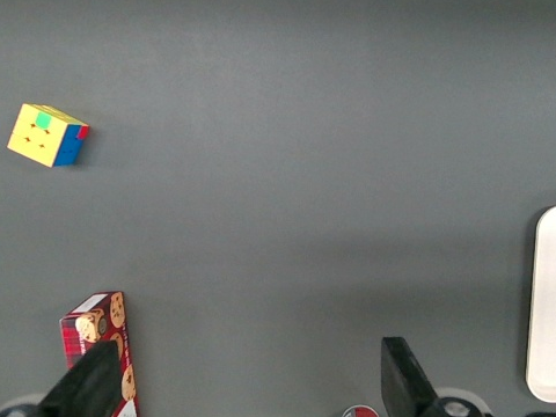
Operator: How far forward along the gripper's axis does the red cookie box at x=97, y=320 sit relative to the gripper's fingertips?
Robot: 34.5 cm
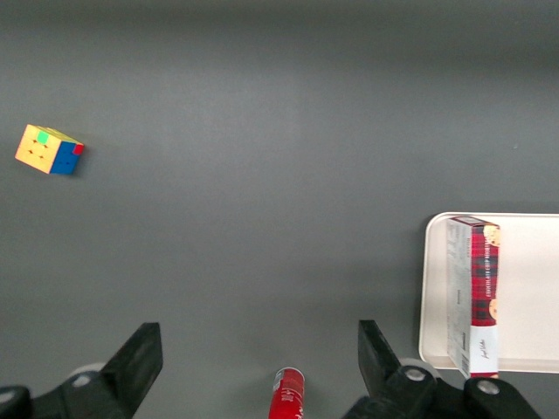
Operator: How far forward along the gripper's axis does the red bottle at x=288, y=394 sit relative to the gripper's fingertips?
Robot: 31.1 cm
